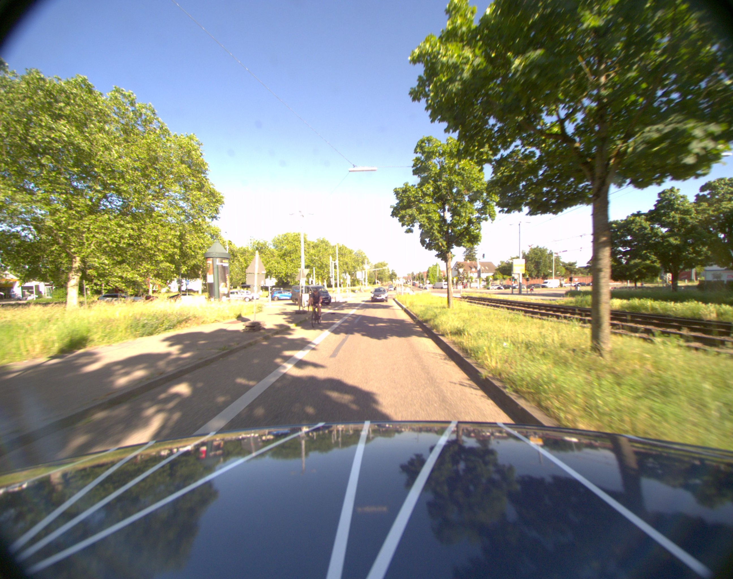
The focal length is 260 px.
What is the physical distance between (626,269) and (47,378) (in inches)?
2380

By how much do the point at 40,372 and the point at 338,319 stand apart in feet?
34.0

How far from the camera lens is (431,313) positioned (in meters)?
12.0

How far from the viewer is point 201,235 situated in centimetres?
2344

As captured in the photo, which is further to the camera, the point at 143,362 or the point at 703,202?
the point at 703,202

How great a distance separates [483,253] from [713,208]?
23.7 meters

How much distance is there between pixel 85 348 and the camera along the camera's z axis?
6870mm

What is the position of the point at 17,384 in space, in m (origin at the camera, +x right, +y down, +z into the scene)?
(-6.21, 1.62, 4.57)

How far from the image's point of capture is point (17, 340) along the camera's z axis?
21.6ft

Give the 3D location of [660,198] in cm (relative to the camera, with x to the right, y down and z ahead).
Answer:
(3286, -1050, 2893)

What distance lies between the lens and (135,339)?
26.4 feet

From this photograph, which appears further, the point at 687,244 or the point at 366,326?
the point at 687,244

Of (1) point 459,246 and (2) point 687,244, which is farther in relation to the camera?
(2) point 687,244

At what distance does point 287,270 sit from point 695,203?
80.7 metres

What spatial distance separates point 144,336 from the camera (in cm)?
817

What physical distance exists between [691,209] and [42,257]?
6256 cm

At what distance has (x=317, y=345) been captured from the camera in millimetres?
7841

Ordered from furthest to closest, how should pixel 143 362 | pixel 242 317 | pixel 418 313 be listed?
pixel 242 317 > pixel 418 313 > pixel 143 362

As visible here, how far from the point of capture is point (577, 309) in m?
15.9

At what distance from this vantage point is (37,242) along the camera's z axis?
874 inches

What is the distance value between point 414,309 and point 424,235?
205 inches

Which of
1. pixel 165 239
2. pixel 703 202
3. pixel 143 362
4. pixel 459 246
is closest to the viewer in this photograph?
pixel 143 362

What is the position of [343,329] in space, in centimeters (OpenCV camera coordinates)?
(-101, 154, 1055)
